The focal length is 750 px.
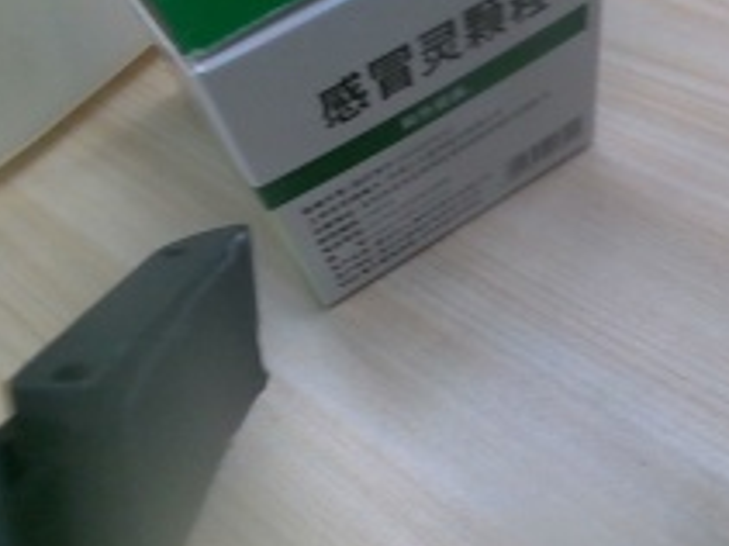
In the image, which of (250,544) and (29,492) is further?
(250,544)

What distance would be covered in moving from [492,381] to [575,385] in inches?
0.66

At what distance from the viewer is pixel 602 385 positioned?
0.479 feet

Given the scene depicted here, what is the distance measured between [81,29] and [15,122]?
28 mm

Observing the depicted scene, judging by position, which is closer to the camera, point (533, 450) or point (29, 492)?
point (29, 492)

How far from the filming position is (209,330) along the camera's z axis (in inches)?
3.36

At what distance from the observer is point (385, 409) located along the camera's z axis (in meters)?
0.154

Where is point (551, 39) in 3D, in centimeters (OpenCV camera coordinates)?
(3.6, -4.5, 13.7)

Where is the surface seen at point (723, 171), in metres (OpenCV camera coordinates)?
(0.084, -0.024, 0.164)

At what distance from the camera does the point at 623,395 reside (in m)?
0.144

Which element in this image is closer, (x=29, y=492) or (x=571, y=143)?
(x=29, y=492)

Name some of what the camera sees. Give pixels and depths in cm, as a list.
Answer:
- green-and-white box (392, 25): 11.6 cm

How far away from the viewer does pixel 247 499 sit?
15.1cm

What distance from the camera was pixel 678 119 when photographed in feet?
0.572

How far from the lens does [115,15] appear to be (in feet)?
0.666

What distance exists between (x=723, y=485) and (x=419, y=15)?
0.325 feet

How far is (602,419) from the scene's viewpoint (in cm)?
14.3

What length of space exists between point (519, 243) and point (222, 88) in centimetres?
8.1
